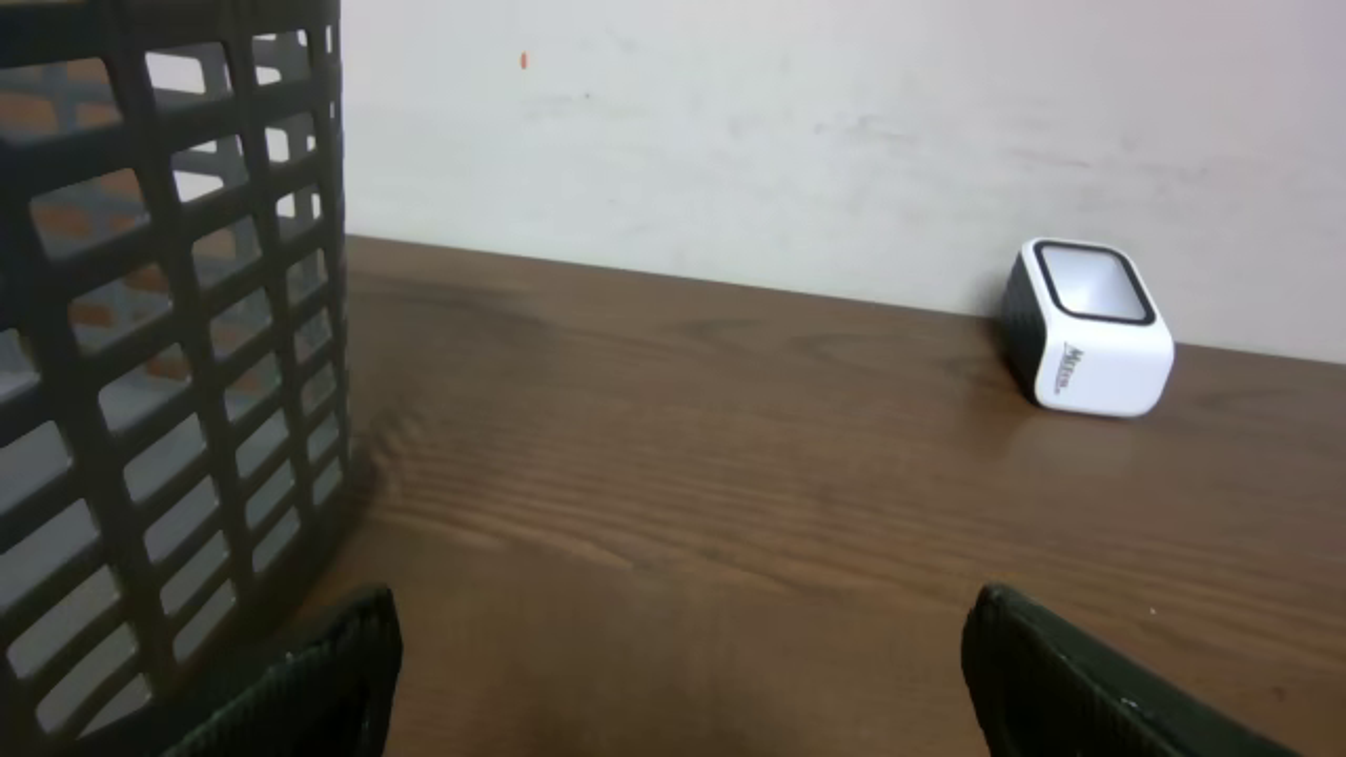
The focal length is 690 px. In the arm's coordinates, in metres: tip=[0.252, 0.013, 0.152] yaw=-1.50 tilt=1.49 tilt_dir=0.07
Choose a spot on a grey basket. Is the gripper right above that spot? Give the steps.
Grey basket: pixel (175, 419)
Spot straight below the gripper: below the image
Gap right in the image ≈ -0.130 m
Gap up in the image ≈ 0.082 m
Image right, in the arm's axes = (cos(yaw), sin(yaw)) = (cos(-1.50), sin(-1.50)) = (0.071, -0.997)
Image up, in the arm's axes = (-sin(yaw), cos(yaw)) = (0.997, 0.071)
Move = gap right · image right + gap up · image up = -0.130 · (0.071, -0.997) + 0.082 · (0.997, 0.071) = (0.073, 0.135) m
Target = tip + move = (0.252, 0.013) + (0.073, 0.135) = (0.325, 0.148) m
Length of the move = √(0.073² + 0.135²) = 0.153 m
Lined up (within 0.02 m)? 0.153 ≥ 0.02, so no
